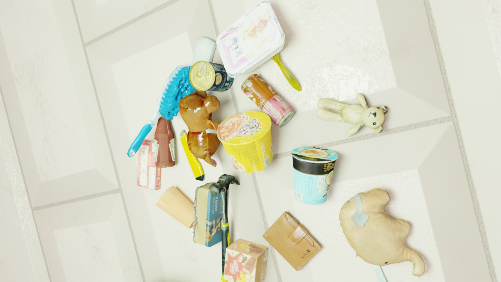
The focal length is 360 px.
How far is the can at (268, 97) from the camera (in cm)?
91.3
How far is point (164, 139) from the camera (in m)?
1.039
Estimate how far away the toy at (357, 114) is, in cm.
82.5
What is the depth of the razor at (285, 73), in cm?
90.2
